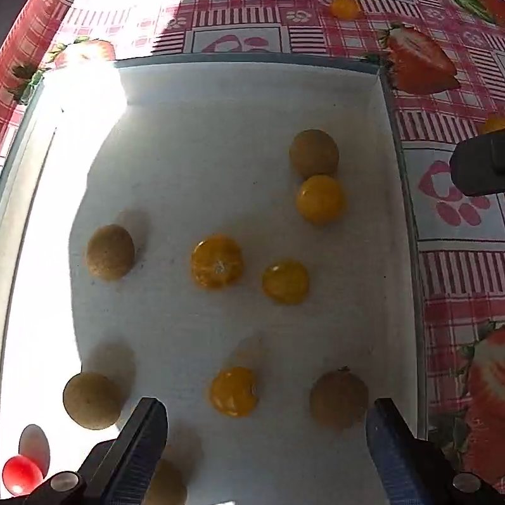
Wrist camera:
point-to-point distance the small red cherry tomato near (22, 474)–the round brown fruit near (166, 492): 75 millimeters.
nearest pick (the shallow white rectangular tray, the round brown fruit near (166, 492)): The round brown fruit.
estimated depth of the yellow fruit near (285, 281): 171 millimeters.
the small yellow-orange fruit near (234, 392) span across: 21 millimeters.
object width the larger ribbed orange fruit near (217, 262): 24 millimeters.
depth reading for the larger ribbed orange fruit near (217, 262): 173 millimeters.
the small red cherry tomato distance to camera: 147 millimeters.
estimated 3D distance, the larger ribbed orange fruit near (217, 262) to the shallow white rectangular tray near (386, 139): 111 millimeters.
